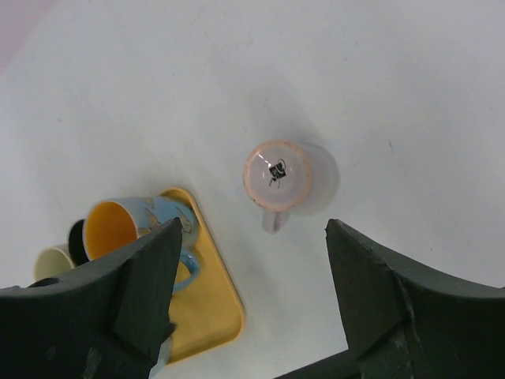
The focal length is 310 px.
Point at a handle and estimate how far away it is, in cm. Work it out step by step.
Location: (274, 220)
Edges: (262, 221), (285, 224)
Size in the image = √((285 − 262)² + (224 − 221)²) = 23 px
Actual size ≈ 2.9 cm
Depth = focal length × actual size / size in the image = 310 × 2.9 / 23 = 39.1 cm
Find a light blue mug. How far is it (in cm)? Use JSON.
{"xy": [116, 221], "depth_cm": 38.1}
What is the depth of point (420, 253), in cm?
31.7
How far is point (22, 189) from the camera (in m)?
0.580
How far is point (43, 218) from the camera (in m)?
0.556
